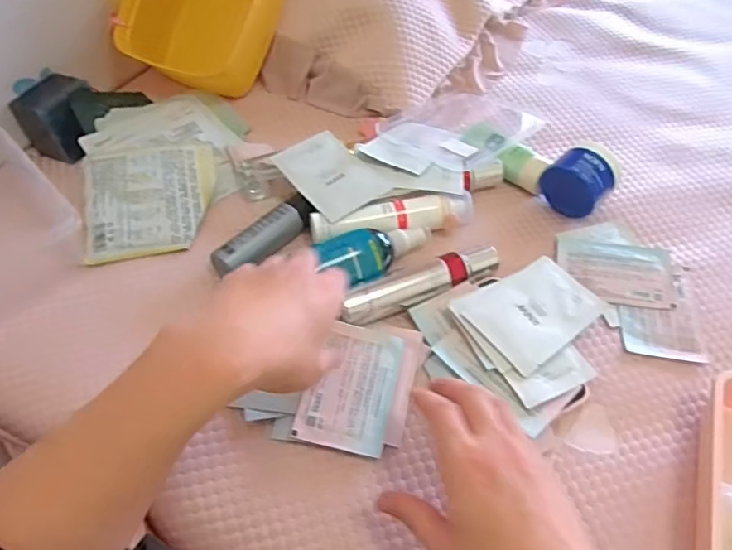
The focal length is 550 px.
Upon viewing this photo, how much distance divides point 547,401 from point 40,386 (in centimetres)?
47.1

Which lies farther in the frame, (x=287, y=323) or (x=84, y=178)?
(x=84, y=178)

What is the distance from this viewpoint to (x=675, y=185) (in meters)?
0.674

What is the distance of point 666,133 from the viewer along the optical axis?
732 mm

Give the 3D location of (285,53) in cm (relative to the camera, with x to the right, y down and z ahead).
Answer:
(-11.3, -30.9, 76.1)

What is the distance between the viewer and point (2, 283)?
1.777 feet

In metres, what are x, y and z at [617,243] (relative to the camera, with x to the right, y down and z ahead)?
(0.281, -0.036, 0.610)

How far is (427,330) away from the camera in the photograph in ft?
1.727

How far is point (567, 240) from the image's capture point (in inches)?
24.22

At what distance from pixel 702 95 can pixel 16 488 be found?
91.8 cm

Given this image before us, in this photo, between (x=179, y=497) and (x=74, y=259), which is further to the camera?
(x=74, y=259)

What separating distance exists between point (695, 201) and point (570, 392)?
1.098 ft

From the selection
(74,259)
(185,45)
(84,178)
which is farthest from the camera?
(185,45)

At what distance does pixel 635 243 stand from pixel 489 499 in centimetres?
41.1

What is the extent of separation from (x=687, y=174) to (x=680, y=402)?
1.081 ft

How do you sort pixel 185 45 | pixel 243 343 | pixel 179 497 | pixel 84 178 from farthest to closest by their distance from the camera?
pixel 185 45, pixel 84 178, pixel 179 497, pixel 243 343

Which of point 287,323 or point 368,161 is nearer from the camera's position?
point 287,323

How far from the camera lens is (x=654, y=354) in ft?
1.719

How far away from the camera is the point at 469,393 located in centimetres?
38.7

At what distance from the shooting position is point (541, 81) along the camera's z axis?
0.813 m

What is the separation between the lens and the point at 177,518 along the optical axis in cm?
43.3

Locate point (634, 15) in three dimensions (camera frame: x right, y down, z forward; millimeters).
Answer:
(464, -448, 942)

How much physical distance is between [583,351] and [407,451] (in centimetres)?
20.0
